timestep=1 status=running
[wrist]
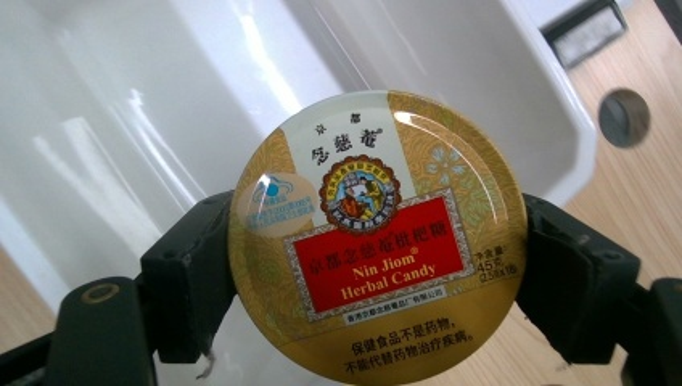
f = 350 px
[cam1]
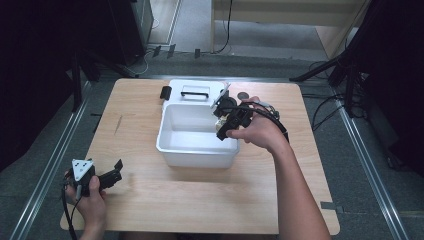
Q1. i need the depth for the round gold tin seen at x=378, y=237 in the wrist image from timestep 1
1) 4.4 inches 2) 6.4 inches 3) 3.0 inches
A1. 3

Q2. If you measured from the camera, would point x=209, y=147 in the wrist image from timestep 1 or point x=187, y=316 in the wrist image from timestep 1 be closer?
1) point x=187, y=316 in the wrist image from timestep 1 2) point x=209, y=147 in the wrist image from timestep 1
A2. 1

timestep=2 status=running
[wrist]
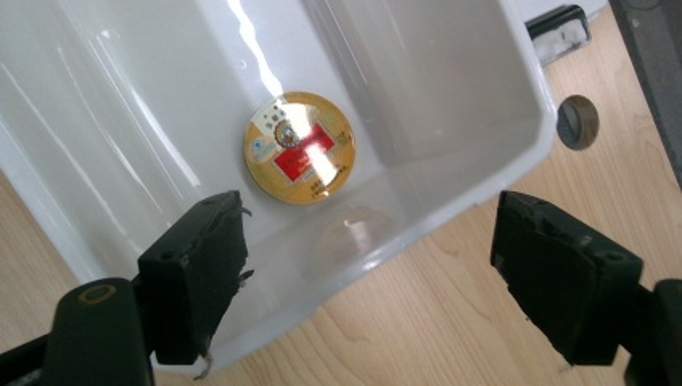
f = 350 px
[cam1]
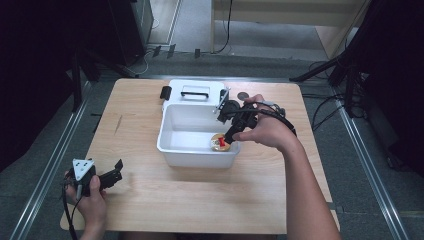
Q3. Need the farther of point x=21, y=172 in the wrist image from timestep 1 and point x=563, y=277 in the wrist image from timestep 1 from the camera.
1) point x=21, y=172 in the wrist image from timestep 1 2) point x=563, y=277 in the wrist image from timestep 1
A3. 1

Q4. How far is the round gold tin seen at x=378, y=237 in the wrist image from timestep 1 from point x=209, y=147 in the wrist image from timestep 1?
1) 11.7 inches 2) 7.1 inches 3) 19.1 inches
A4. 2

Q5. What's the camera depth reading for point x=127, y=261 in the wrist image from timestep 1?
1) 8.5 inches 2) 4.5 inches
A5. 1

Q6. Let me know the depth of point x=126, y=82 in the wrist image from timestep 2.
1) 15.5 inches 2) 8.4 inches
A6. 2

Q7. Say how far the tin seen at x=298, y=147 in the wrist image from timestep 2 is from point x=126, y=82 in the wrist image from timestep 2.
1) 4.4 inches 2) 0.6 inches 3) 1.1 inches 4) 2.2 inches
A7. 1

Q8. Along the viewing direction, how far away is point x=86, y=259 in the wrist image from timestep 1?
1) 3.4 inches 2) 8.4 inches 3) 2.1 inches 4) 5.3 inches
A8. 2

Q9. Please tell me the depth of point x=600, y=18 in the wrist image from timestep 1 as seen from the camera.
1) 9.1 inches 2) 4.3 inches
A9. 1

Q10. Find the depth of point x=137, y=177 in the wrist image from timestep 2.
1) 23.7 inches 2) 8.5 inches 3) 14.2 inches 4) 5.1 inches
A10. 2

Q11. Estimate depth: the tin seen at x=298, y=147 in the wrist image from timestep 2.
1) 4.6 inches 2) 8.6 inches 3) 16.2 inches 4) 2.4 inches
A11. 2

